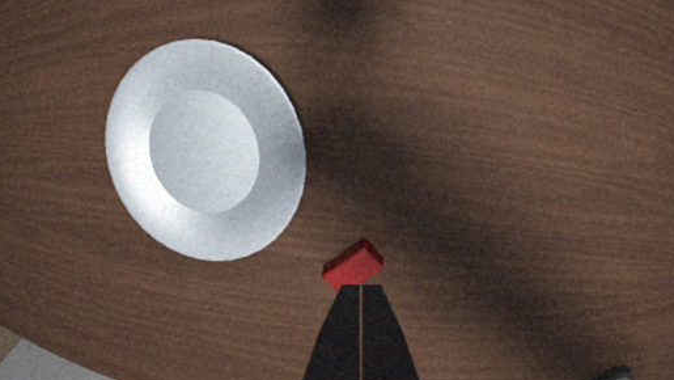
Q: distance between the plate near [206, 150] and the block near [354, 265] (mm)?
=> 156 millimeters
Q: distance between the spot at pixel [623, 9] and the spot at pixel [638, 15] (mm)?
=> 18 millimeters
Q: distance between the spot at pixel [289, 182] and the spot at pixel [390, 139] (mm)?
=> 84 millimeters
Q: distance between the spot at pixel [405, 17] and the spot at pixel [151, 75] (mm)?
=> 202 millimeters
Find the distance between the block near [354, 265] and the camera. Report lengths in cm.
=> 28.6 centimeters
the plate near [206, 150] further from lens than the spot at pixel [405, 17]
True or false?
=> True
